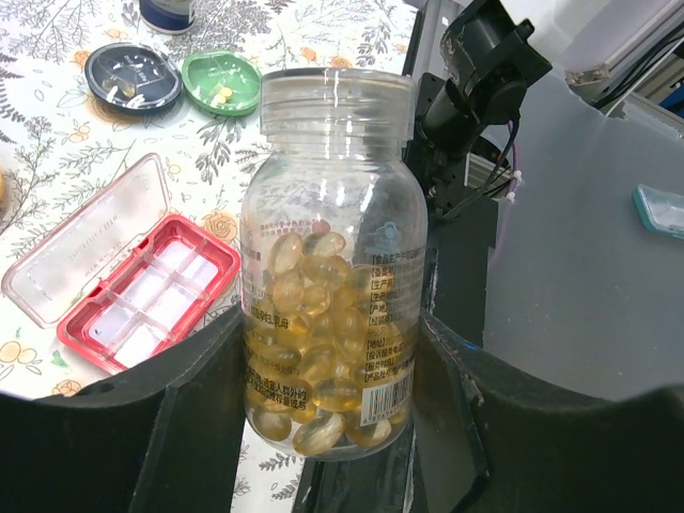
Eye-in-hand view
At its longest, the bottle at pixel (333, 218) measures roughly 4 inches.
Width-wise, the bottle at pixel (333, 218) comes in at 2 inches.
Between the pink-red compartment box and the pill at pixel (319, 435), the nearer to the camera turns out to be the pill.
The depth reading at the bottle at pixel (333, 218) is 4 inches.
